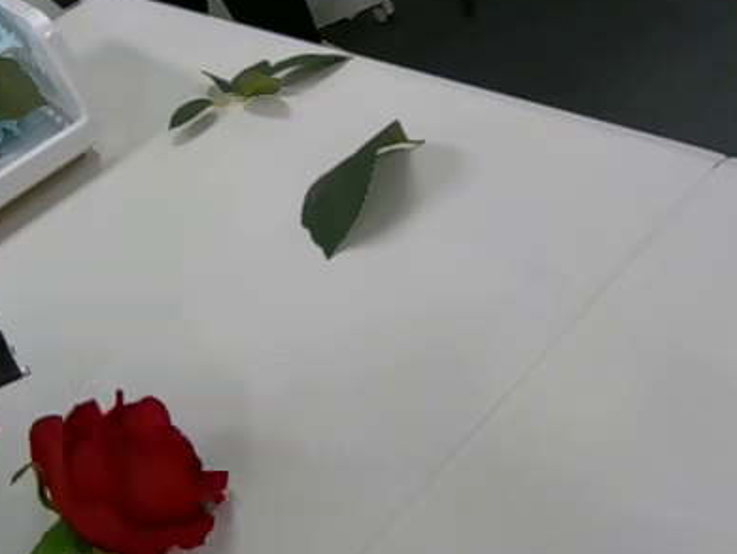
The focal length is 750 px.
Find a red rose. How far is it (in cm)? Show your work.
Position in the image: (123, 479)
Edges: (67, 415), (194, 549)
Apparent size = sqrt((194 - 67)^2 + (549 - 415)^2) = 185 px
Actual size ≈ 8.3 cm
Depth = focal length * actual size / apparent size = 750 * 8.3 / 185 = 33.6 cm
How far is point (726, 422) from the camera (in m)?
0.31
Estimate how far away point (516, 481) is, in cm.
31.6
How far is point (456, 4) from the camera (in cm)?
228.9
